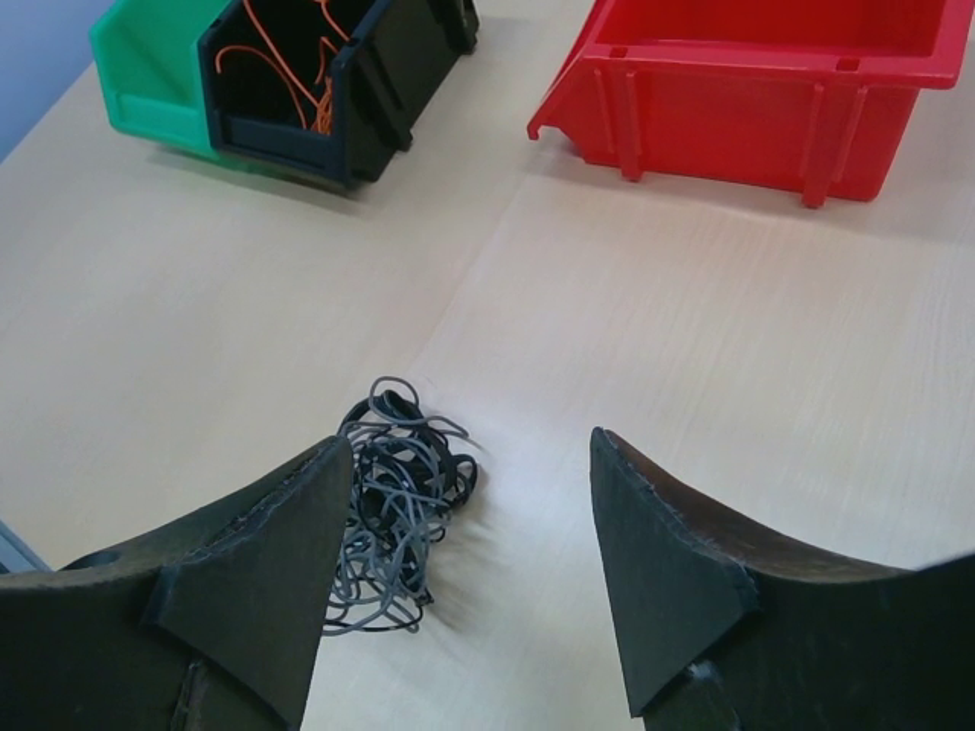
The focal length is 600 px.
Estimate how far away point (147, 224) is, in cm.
43.4
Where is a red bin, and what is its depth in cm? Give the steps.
Pixel: (762, 107)
Edge pixels: (541, 104), (914, 104)
Apparent size = 914 - 541 = 373 px
Physical size: about 15.8 cm
Depth = focal length * physical size / apparent size = 600 * 15.8 / 373 = 25.4 cm
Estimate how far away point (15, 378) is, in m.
0.403
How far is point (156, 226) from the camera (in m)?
0.430
